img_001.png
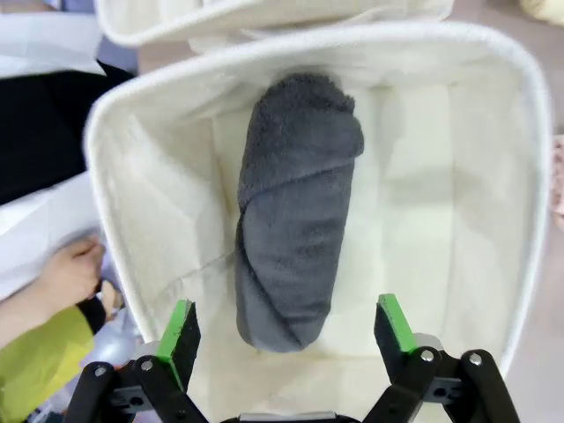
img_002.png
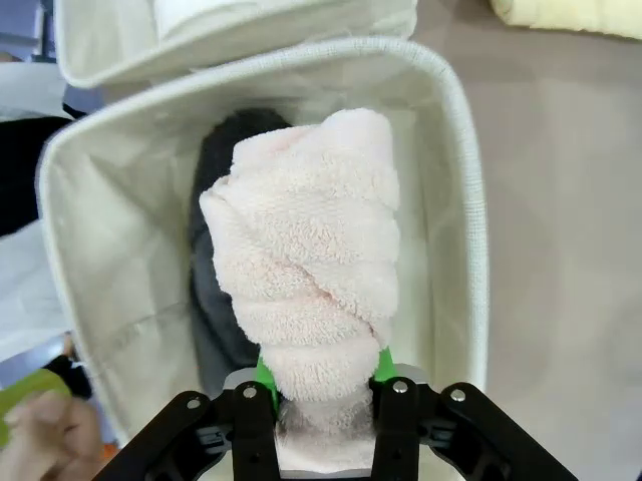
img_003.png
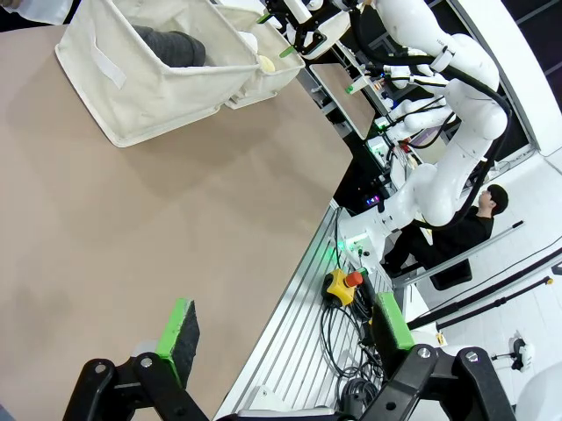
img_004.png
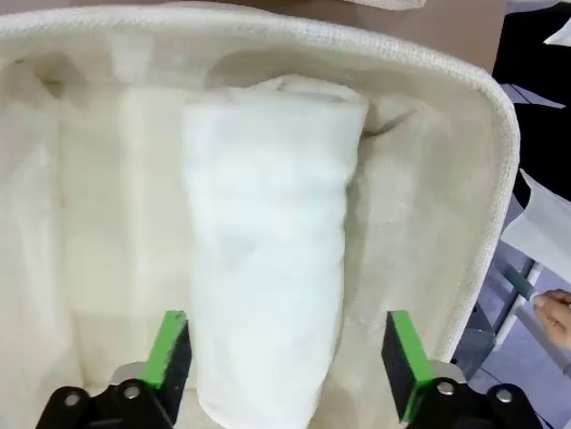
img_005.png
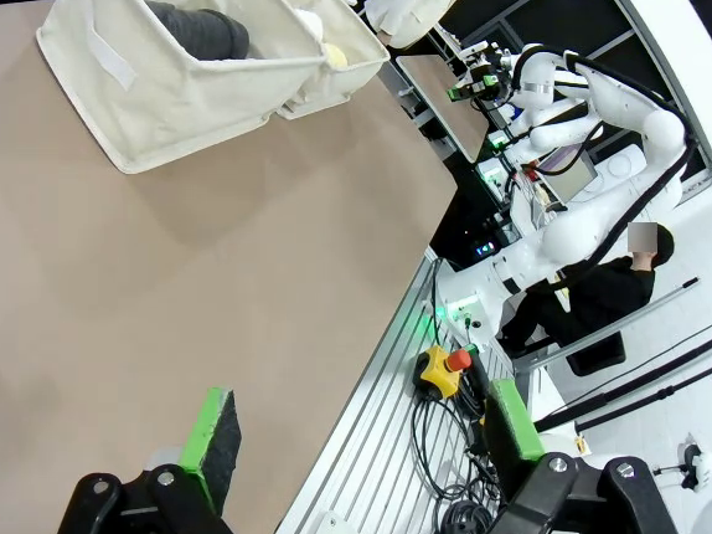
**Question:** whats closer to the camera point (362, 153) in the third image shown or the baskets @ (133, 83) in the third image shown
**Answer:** baskets @ (133, 83) in the third image shown

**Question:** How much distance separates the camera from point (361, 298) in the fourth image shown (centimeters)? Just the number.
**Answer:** 24.3

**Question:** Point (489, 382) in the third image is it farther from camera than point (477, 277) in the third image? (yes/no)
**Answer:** No.

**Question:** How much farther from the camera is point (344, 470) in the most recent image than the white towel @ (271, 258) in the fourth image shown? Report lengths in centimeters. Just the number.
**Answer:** 41.6

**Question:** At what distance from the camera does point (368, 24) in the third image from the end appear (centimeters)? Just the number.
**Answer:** 360.7

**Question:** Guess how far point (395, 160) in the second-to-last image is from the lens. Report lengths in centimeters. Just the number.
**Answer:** 21.1

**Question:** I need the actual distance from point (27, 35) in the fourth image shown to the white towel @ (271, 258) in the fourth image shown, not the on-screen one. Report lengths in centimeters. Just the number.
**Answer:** 13.4

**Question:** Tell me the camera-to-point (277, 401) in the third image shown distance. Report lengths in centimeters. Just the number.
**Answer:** 53.3

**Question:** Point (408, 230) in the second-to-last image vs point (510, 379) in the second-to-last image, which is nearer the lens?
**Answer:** point (408, 230) in the second-to-last image

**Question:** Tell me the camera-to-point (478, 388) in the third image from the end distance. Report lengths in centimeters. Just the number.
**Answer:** 7.3

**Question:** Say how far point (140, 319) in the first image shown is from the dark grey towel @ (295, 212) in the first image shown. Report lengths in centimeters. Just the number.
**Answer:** 12.0

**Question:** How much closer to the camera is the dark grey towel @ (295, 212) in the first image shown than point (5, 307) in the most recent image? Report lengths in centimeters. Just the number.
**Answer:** 4.5

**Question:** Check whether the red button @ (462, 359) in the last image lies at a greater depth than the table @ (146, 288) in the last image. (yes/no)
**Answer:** Yes.

